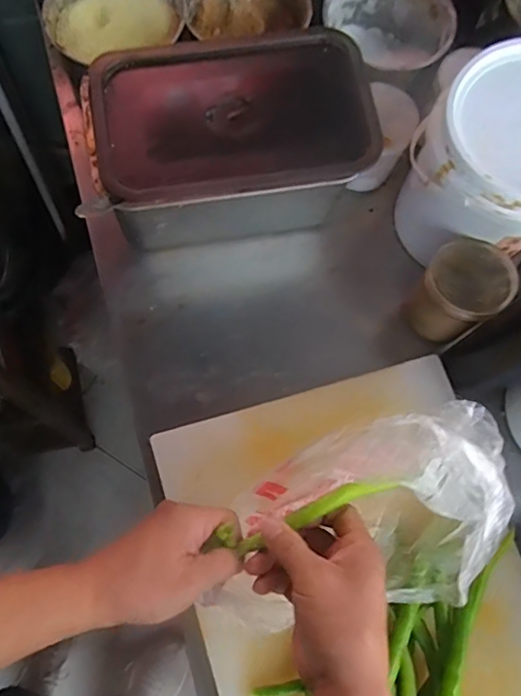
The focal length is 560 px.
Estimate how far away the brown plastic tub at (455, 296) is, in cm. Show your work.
Opposite edges: (493, 245), (432, 342)
Physical size ≈ 12.4 cm
Size in the image = √((493 − 432)² + (342 − 245)²) = 115 px
Distance from the camera = focal length × physical size ÷ size in the image = 560 × 12.4 ÷ 115 = 60.4 cm
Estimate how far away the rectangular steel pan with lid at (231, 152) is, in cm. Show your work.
Opposite edges: (90, 158), (378, 119)
Physical size ≈ 31.3 cm
Size in the image = √((378 − 90)² + (158 − 119)²) = 291 px
Distance from the camera = focal length × physical size ÷ size in the image = 560 × 31.3 ÷ 291 = 60.2 cm
